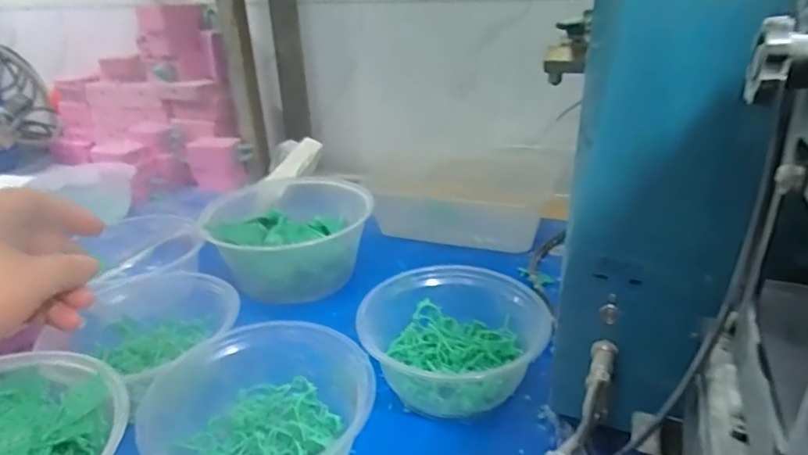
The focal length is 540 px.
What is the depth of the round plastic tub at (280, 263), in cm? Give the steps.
Endpoints: (197, 220), (366, 220)
Actual size ≈ 18.0 cm
Size in pixels = 366 − 197 = 169 px
Distance from the camera = focal length × actual size / size in pixels = 540 × 18.0 / 169 = 57.5 cm
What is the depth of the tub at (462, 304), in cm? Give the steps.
Endpoints: (356, 331), (552, 331)
Actual size ≈ 14.9 cm
Size in pixels = 552 − 356 = 196 px
Distance from the camera = focal length × actual size / size in pixels = 540 × 14.9 / 196 = 41.1 cm
